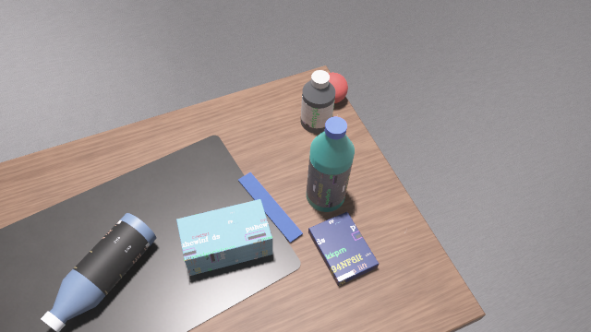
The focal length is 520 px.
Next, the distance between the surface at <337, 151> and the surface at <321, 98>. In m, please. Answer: 0.17 meters
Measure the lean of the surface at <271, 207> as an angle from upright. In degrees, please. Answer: 90 deg
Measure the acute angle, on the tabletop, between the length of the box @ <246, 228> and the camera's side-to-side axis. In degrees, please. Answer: 17 deg
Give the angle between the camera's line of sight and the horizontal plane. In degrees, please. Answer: 56 deg
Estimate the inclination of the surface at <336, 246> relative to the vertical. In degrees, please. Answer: 90 deg
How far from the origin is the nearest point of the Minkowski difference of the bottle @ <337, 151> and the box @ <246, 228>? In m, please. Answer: 0.08 meters
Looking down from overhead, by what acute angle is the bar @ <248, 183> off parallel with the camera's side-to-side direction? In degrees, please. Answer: 52 deg
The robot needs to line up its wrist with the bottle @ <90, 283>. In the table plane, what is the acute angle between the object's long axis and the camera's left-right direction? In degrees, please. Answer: 57 deg
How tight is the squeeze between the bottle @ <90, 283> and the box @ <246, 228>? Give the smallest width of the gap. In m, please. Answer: 0.04 meters
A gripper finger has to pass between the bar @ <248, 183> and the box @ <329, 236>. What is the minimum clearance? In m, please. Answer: 0.01 meters
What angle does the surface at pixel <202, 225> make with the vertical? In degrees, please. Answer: 90 deg
